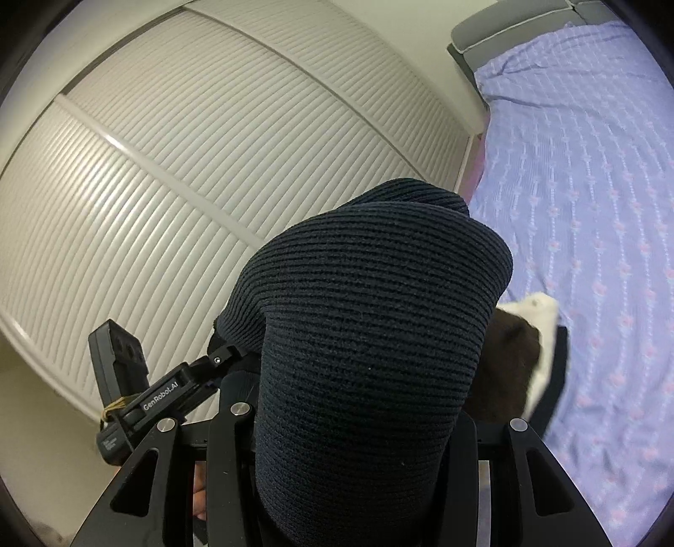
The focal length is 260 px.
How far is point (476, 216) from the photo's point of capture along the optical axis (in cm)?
58.8

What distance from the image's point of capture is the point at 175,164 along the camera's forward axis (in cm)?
76.3

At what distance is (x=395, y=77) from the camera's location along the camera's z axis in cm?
131.9

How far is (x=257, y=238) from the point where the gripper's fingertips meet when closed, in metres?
0.90

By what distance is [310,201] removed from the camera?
104.9 centimetres

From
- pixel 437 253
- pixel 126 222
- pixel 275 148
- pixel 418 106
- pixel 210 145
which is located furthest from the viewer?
pixel 418 106

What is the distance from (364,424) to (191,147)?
1116 millimetres

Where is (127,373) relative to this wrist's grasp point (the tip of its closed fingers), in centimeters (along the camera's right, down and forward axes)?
(-18.2, 3.5, 2.7)

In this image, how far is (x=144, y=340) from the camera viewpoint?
71.0 cm

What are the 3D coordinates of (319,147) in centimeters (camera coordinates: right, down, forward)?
(-9.6, -65.5, 106.7)

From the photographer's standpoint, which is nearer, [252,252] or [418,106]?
[252,252]

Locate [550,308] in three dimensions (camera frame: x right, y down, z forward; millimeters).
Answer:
(257, 24, 241)

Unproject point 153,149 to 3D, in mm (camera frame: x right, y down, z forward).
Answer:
(-730, -546, 707)

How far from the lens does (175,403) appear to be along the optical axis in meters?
0.15

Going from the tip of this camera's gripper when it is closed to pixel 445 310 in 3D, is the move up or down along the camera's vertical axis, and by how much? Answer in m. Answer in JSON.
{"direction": "up", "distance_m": 0.031}

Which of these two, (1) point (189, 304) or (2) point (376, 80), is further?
(2) point (376, 80)

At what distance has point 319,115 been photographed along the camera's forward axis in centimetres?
106.2

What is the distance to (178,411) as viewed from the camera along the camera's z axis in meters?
0.15

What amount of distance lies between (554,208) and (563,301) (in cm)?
22.1

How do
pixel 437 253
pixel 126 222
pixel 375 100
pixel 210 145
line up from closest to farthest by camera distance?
pixel 437 253
pixel 126 222
pixel 210 145
pixel 375 100

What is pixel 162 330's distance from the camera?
29.35 inches

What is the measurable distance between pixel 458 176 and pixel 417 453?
6.432ft

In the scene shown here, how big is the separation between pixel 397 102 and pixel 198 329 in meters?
1.67

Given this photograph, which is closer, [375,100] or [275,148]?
[275,148]

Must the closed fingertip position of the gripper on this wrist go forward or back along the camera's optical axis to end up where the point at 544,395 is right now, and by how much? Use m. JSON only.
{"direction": "forward", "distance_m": 0.097}

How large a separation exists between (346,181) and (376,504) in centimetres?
122.3

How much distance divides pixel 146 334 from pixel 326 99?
4.407 feet
